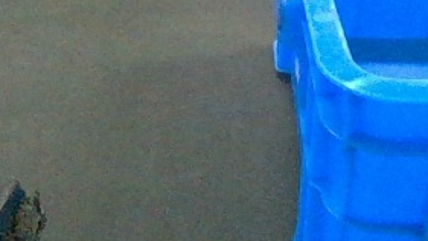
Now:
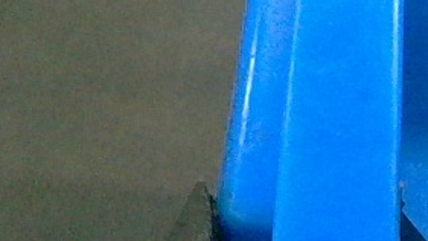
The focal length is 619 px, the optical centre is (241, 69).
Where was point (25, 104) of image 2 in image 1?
[88, 22]
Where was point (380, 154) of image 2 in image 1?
moved
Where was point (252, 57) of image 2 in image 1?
moved
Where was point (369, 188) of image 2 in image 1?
moved
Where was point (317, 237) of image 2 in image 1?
moved
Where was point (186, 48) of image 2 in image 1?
out of view
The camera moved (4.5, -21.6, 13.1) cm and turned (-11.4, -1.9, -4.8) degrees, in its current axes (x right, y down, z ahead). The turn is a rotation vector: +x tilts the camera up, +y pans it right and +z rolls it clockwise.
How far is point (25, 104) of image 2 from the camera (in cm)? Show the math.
In image 1: (88, 22)
Lens distortion: small
Corrected for the turn = (88, 22) rotated by (11.4, 1.9, 4.8) degrees = (114, -117)
Parallax in y = -117 - 104 = -221 px
Pixels from centre = -117 - 69 = -186 px
Depth = (focal length · move down - pixels from centre · move ahead) / parallax = (619 · (-21.6) - (-186) · 13.1) / (-221) = (-13370.4 - (-2436.6)) / (-221) = -10933.8 / (-221) = 49.5 cm
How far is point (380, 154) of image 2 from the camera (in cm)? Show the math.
In image 1: it moved, so can't triangulate
Estimated depth ≈ 7.4 cm
